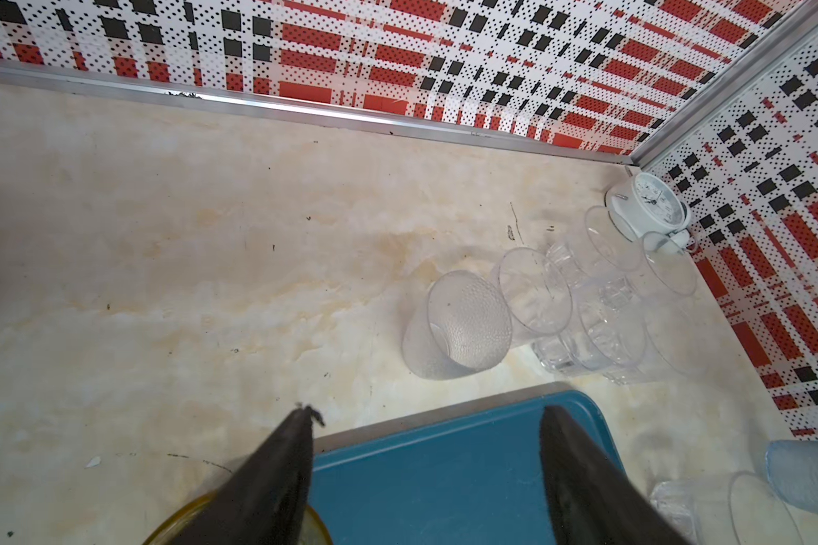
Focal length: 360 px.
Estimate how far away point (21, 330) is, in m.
0.255
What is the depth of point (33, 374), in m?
0.246
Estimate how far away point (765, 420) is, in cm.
49.8
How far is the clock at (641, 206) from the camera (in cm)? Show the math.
True size ≈ 14.0 cm
Edges: (605, 201), (691, 214)
Size in the image = √((691 − 605)² + (214 − 201)²) = 87 px
Distance = focal length × true size ÷ size in the image = 360 × 14.0 ÷ 87 = 57.9 cm
